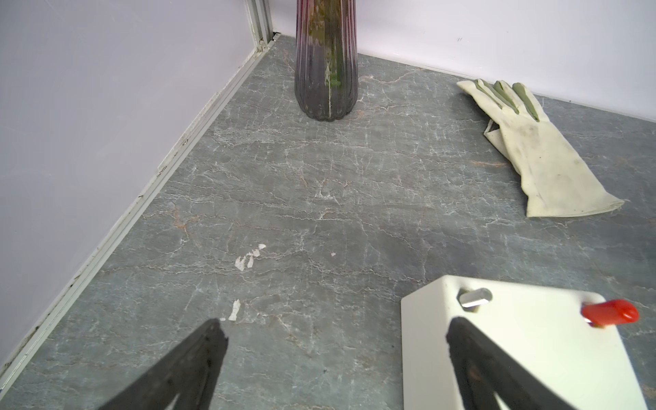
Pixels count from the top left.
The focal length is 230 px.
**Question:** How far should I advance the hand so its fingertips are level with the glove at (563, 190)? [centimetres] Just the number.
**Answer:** 22.8

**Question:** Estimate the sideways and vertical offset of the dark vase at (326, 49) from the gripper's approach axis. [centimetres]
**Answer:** 0.5 left, 12.0 up

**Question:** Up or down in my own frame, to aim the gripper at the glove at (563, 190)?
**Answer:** down

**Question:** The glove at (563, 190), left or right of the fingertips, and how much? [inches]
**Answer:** 12.7 right

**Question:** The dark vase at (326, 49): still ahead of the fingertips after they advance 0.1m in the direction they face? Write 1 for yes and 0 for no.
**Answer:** 1

